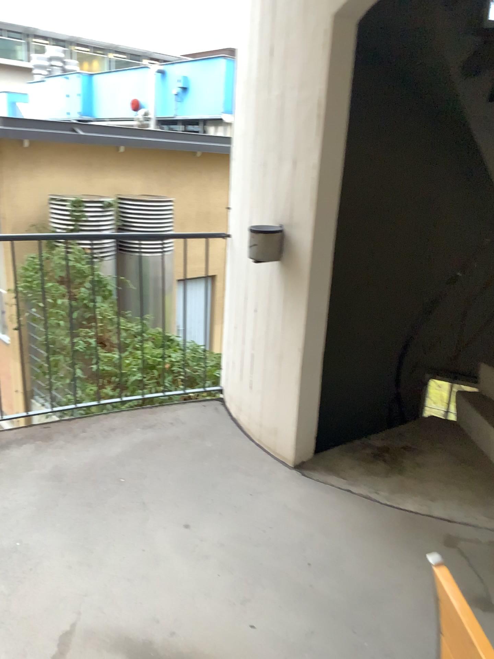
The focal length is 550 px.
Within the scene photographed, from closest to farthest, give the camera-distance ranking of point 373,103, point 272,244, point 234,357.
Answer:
1. point 272,244
2. point 234,357
3. point 373,103

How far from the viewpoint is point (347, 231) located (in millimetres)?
4707

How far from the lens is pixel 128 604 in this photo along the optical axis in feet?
5.97

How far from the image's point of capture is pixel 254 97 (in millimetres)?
2586

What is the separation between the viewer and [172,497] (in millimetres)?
2404

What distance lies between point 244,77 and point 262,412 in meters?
1.68

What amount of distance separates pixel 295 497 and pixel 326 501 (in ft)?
0.46

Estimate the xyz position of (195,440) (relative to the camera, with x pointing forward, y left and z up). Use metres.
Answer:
(2.89, 0.27, -0.62)

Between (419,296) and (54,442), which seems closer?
(54,442)

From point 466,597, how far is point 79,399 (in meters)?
2.14

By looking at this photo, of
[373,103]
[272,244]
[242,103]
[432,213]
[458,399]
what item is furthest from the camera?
[432,213]

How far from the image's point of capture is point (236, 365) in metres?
3.03

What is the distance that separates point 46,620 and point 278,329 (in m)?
1.49

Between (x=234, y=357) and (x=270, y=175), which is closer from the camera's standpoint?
(x=270, y=175)

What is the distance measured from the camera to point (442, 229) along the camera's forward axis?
15.4 ft

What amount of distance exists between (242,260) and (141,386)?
984 millimetres

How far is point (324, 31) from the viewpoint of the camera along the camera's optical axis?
2.14 meters

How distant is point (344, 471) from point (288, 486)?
0.33 m

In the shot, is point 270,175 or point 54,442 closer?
point 270,175

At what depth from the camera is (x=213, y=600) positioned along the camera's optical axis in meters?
1.87

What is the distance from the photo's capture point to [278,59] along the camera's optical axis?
239 centimetres

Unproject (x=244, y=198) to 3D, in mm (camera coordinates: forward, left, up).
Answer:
(2793, 8, 633)

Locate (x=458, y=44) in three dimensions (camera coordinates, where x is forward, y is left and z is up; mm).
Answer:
(3418, -1325, 1740)
